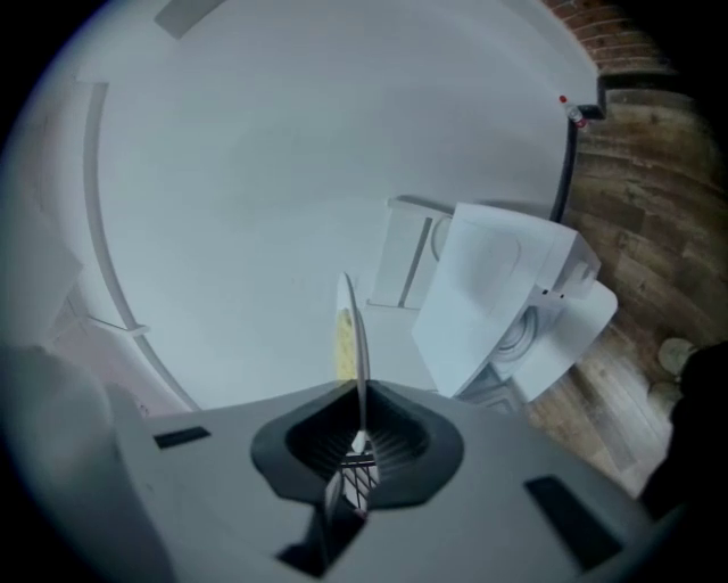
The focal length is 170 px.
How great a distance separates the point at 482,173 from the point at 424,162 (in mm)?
196

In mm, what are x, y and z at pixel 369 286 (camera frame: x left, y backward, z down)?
(-17, -557, -21)

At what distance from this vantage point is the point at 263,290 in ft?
1.718

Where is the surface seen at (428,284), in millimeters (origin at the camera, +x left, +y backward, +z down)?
(-213, -550, -29)

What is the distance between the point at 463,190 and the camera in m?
0.420

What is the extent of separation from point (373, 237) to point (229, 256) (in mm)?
447

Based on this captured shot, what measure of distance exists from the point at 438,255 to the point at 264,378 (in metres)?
0.976

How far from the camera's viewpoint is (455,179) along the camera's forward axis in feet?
1.321

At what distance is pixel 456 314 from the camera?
37.7cm

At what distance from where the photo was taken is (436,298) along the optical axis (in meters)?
0.463

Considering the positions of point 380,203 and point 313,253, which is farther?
point 313,253

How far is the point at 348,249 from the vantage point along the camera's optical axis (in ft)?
1.599

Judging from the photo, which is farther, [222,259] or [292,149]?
[222,259]

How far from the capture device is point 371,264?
1.699ft

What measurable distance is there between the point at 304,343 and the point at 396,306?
39.4cm

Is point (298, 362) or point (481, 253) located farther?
point (298, 362)

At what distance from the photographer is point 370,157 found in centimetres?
36.4
